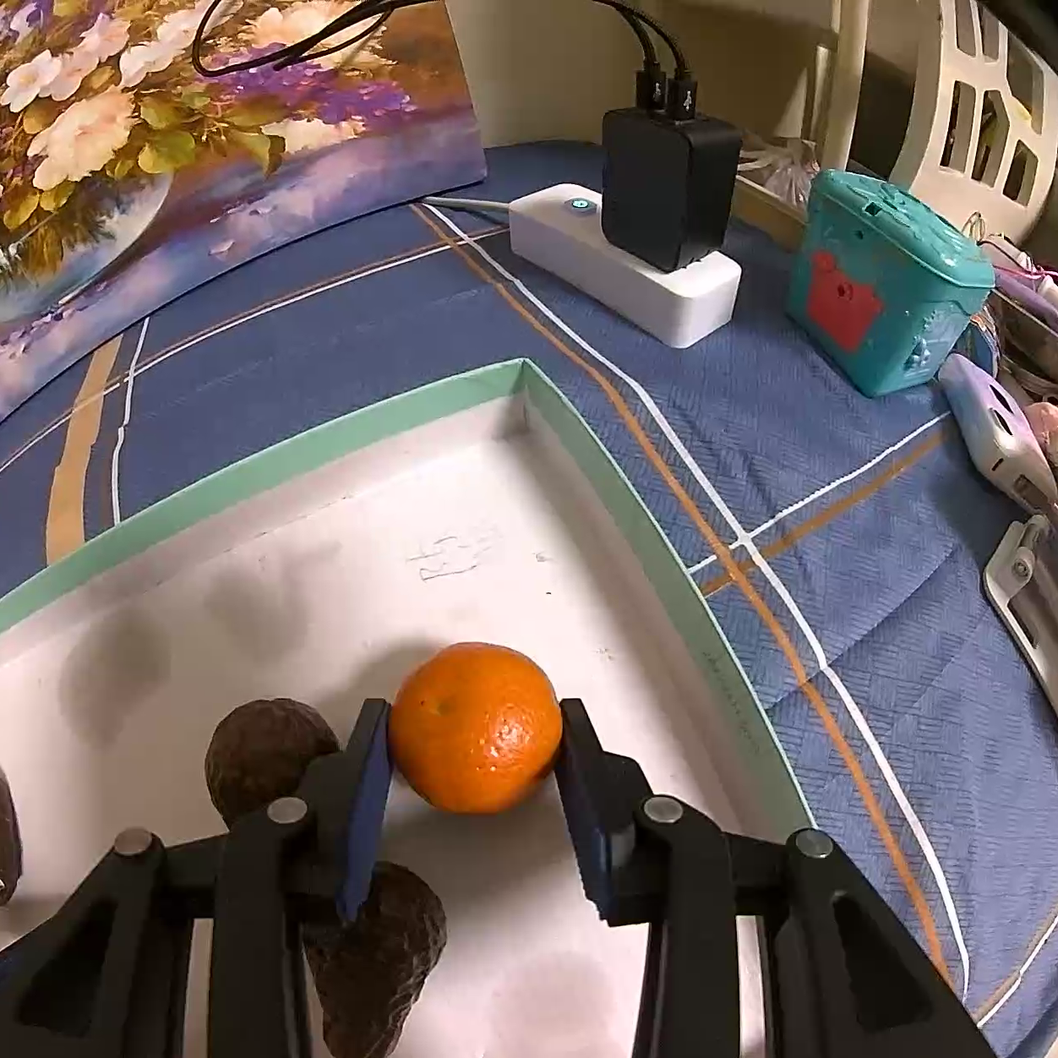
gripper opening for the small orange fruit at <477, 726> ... 0.035 m.
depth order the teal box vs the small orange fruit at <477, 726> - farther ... The teal box.
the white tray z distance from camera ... 0.165 m.
